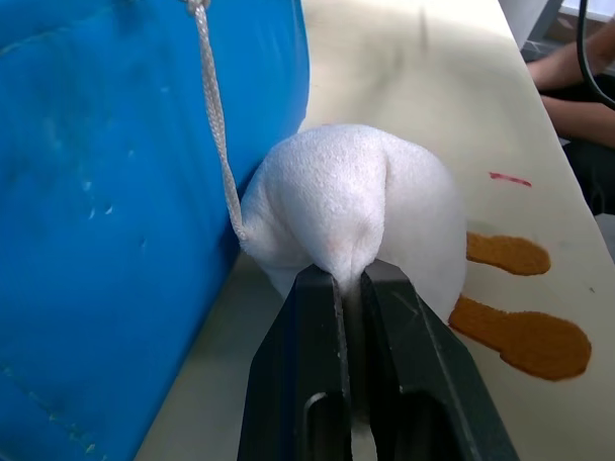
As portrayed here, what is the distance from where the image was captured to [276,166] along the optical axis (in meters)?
0.093

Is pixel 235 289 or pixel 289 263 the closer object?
pixel 289 263

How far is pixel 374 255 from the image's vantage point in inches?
3.55

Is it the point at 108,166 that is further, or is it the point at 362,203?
the point at 362,203

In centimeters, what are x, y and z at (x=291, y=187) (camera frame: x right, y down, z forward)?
(-0.3, -1.0, 8.9)

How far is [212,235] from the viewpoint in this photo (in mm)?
99

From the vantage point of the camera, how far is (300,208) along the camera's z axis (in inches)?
3.40

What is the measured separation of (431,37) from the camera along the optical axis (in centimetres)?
30.1

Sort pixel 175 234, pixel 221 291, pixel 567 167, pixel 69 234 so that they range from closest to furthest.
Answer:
pixel 69 234
pixel 175 234
pixel 221 291
pixel 567 167

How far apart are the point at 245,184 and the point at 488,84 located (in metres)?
0.216

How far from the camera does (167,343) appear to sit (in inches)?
3.38

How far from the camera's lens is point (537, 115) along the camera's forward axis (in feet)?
0.780

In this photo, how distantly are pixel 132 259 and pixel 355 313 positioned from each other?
44 mm

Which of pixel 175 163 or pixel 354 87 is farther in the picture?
pixel 354 87

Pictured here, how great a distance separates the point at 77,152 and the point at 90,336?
0.099 ft

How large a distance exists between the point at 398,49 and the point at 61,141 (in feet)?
0.869

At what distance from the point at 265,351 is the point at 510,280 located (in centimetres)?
10.5

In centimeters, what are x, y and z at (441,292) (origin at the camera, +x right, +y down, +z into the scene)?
(3.4, 1.6, 10.2)

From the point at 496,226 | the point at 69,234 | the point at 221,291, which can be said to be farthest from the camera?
the point at 496,226

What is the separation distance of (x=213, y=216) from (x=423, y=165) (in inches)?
2.18

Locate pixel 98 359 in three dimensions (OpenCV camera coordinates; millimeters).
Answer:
(-36, 22, 68)

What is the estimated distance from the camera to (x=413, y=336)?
0.064 metres

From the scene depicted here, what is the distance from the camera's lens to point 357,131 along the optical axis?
0.330ft
